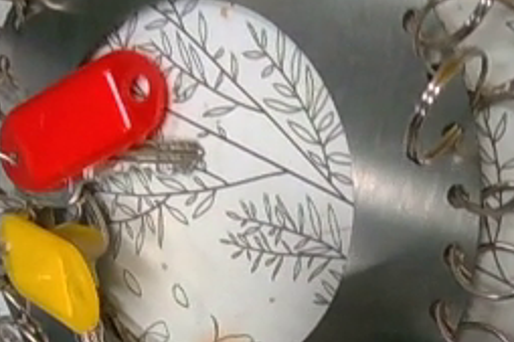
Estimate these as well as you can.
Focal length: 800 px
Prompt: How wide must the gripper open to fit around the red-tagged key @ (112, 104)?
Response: ~2.2 centimetres

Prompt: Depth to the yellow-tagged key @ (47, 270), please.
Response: ~18.3 centimetres

